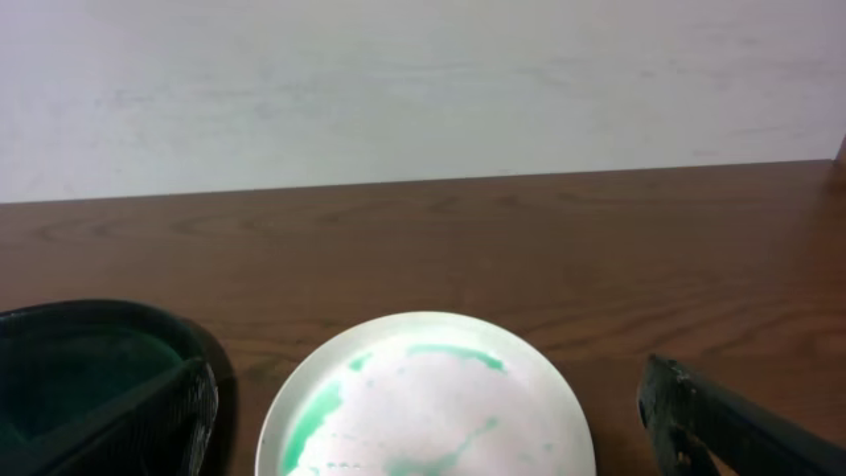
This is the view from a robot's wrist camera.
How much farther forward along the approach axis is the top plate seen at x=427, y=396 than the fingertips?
Around 14.2 centimetres to go.
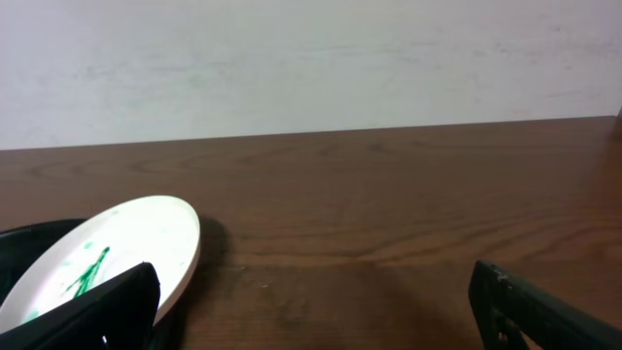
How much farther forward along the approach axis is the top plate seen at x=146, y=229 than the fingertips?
Around 21.4 centimetres to go.
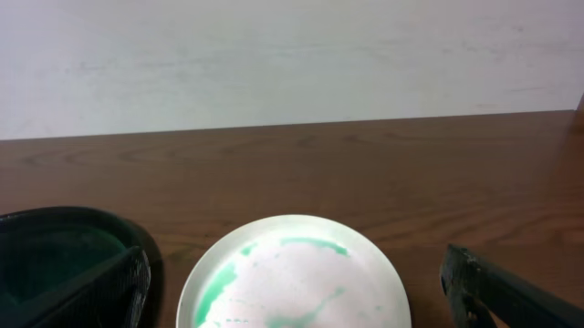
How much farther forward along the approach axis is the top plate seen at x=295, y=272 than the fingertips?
Around 14.2 centimetres to go.
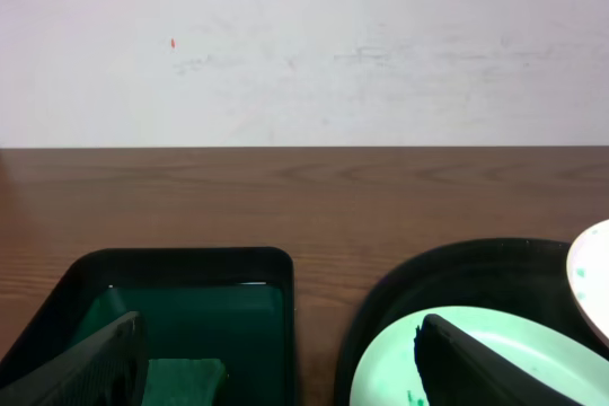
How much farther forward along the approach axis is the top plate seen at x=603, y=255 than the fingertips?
Around 19.3 centimetres to go.
